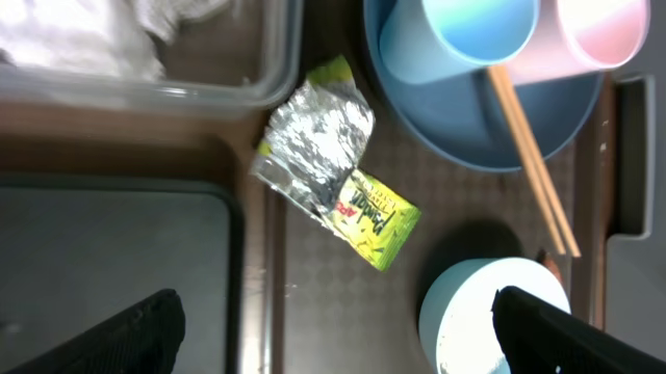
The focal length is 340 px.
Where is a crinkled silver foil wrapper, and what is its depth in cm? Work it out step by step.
Location: (319, 130)
Edge pixels: (284, 194), (346, 82)
Size in pixels = √((346 − 284)² + (194 − 82)²) = 128 px
True size ≈ 8.2 cm
Depth = focal length × true size ÷ size in pixels = 340 × 8.2 ÷ 128 = 21.8 cm
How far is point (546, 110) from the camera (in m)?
0.267
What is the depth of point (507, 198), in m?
0.295
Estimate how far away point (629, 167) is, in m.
0.318
